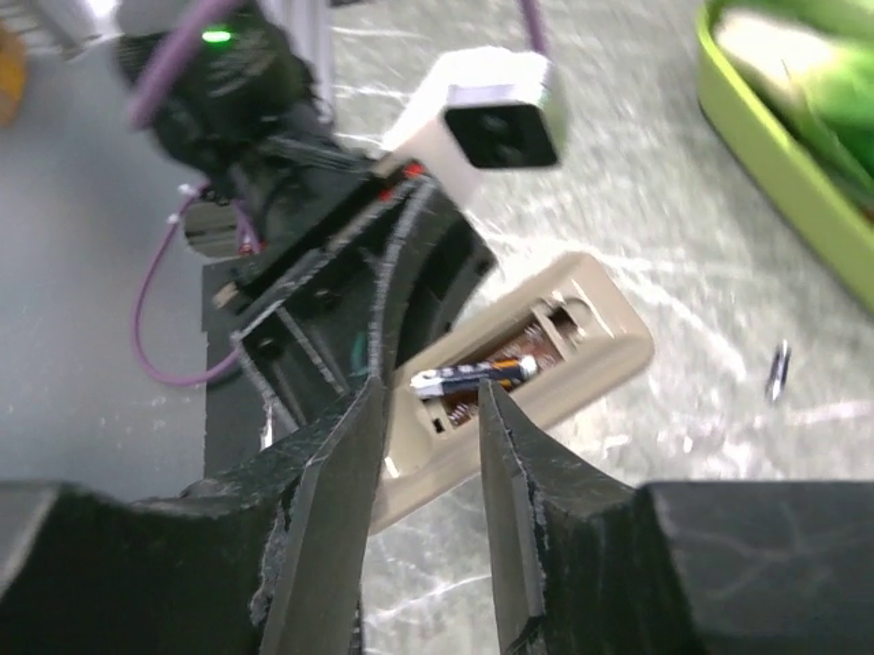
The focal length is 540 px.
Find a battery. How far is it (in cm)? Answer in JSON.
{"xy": [439, 382], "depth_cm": 19.3}
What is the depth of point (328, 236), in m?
0.217
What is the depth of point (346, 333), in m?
0.210
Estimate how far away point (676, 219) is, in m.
0.463
